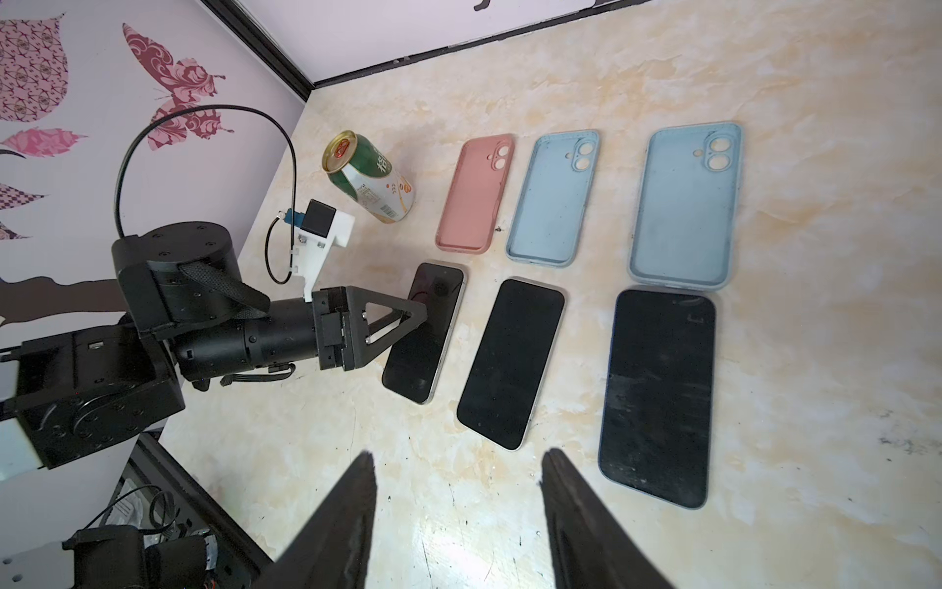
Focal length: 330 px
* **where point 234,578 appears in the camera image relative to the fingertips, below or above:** below
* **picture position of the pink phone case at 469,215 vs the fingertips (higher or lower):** higher
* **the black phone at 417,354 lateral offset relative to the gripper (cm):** 5.1 to the left
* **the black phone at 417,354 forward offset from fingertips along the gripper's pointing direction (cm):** 24.2
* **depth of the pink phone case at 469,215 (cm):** 41.5
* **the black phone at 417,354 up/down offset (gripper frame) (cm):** 14.9 down
